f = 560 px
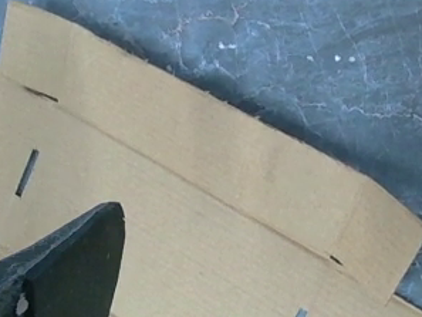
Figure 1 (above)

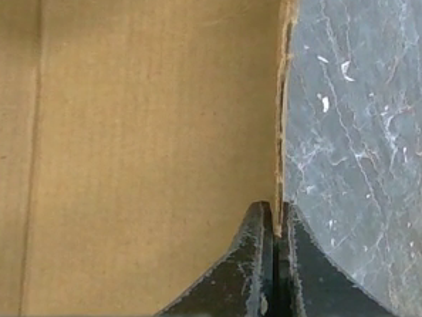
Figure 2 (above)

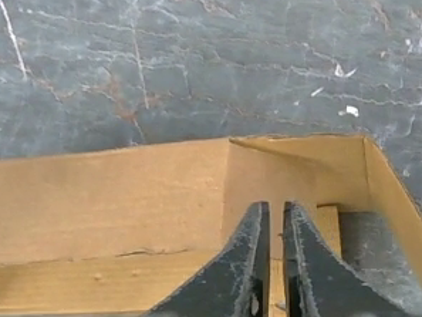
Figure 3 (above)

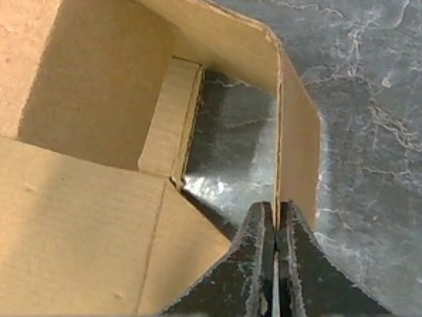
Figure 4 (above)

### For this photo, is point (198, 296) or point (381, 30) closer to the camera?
Point (198, 296)

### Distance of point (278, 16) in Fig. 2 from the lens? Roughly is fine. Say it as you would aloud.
Seventeen centimetres

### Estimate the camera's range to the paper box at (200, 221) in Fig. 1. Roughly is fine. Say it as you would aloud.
Thirty centimetres

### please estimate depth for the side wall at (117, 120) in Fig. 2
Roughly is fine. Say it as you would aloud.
Twenty centimetres

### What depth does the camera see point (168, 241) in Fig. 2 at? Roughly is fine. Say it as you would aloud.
Nineteen centimetres

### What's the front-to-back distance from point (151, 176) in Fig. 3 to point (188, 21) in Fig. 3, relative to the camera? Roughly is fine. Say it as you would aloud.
Twelve centimetres

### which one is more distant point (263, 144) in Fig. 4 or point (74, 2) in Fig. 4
Point (263, 144) in Fig. 4

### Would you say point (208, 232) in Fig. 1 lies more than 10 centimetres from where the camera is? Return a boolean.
True

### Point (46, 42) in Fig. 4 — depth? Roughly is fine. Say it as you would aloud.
Fifteen centimetres

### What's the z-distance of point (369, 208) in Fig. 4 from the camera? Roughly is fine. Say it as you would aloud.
Twenty-one centimetres

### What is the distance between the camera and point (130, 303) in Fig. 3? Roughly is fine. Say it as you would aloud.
Thirty-one centimetres

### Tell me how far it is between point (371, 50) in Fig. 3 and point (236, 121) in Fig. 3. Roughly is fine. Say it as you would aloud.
Nine centimetres

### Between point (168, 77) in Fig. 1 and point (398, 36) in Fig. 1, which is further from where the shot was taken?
Point (168, 77) in Fig. 1

